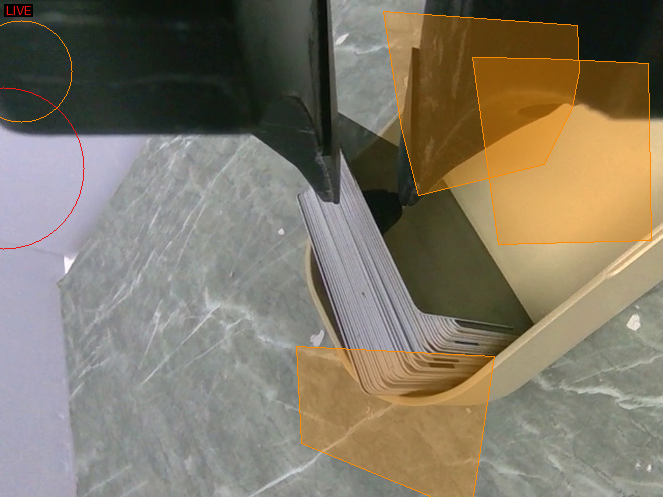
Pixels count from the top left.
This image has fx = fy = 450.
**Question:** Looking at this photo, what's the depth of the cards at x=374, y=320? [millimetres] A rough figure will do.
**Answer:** About 134 mm.

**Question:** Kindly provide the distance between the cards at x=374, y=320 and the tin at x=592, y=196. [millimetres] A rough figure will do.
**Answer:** About 95 mm.

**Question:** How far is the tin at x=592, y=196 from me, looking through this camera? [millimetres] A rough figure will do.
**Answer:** About 159 mm.

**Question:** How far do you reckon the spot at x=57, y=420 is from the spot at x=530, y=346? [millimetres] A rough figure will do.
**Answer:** About 422 mm.

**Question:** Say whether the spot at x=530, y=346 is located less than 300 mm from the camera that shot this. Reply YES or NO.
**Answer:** YES.

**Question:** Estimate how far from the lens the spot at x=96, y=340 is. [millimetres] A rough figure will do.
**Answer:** About 413 mm.

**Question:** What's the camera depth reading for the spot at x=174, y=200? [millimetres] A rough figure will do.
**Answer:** About 391 mm.

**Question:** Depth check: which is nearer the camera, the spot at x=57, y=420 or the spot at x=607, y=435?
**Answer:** The spot at x=607, y=435.

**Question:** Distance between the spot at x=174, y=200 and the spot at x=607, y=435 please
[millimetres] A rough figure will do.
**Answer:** About 352 mm.

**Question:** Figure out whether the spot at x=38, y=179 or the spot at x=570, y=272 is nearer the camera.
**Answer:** The spot at x=570, y=272.

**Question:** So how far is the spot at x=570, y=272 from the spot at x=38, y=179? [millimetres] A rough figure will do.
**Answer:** About 545 mm.

